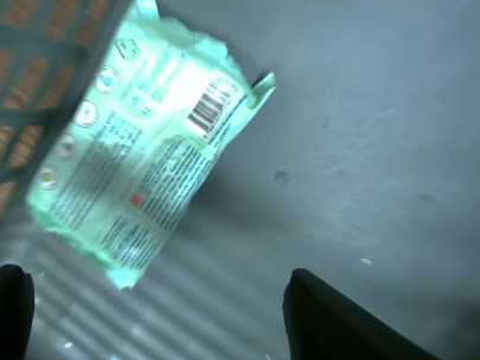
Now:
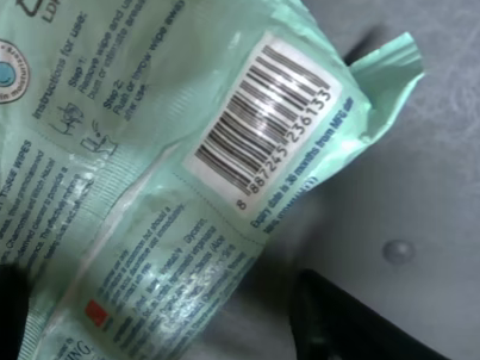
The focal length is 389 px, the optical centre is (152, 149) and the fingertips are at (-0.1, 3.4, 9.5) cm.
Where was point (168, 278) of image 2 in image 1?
[174, 173]
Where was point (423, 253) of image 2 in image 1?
[293, 177]
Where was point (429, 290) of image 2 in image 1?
[298, 197]
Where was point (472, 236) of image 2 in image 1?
[312, 167]
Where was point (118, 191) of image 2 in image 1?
[152, 136]
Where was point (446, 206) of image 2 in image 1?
[299, 153]
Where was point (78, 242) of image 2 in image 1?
[130, 162]
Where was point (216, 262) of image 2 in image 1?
[194, 163]
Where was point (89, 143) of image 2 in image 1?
[142, 112]
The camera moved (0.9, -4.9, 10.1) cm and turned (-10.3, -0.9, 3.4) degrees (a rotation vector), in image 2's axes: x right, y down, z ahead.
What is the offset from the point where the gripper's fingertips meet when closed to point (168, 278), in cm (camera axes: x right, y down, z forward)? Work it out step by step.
In image 1: (174, 173)
Lens distortion: small
With the camera's turn undone = (174, 173) rotated by (10.3, 0.9, -3.4) degrees = (180, 101)
Shift in y = 101 - 278 = -177 px
Pixels from centre = 101 - 149 = -48 px
Depth = (focal length × move down - pixels from centre × move ahead) / shift = (389 × (-4.9) - (-48) × 10.1) / (-177) = (-1906.1 - (-484.8)) / (-177) = -1421.3 / (-177) = 8.0 cm
Right of the camera = (x - centre x) × depth / focal length = (168 - 152) × 8.0 / 389 = 0.3 cm
Down from the camera = (y - centre y) × depth / focal length = (278 - 149) × 8.0 / 389 = 2.7 cm
Offset = (right, down, depth) - fingertips = (0.3, 2.7, 8.0) - (-0.1, 3.4, 9.5) = (0.4, -0.7, -1.5) cm
Would closing now pinch that exact spot? maybe
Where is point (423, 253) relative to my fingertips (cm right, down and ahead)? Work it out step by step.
In image 1: (293, 177)
Lens distortion: small
With the camera's turn undone = (293, 177) rotated by (10.3, 0.9, -3.4) degrees = (300, 98)
Shift in y = 98 - 253 = -155 px
Pixels from centre = 98 - 149 = -51 px
Depth = (focal length × move down - pixels from centre × move ahead) / shift = (389 × (-4.9) - (-51) × 10.1) / (-155) = (-1906.1 - (-515.1)) / (-155) = -1391 / (-155) = 9.0 cm
Right of the camera = (x - centre x) × depth / focal length = (423 - 152) × 9.0 / 389 = 6.3 cm
Down from the camera = (y - centre y) × depth / focal length = (253 - 149) × 9.0 / 389 = 2.4 cm
Offset = (right, down, depth) - fingertips = (6.3, 2.4, 9.0) - (-0.1, 3.4, 9.5) = (6.4, -1.0, -0.5) cm
Would closing now pinch that exact spot? no
